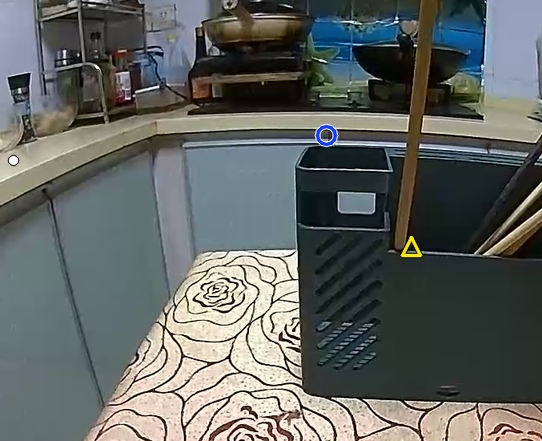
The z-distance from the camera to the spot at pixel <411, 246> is 13 in.
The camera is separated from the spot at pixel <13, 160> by 34 in.
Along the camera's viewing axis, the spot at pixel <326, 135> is 45 in out.
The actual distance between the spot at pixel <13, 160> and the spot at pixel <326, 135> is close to 27 in.
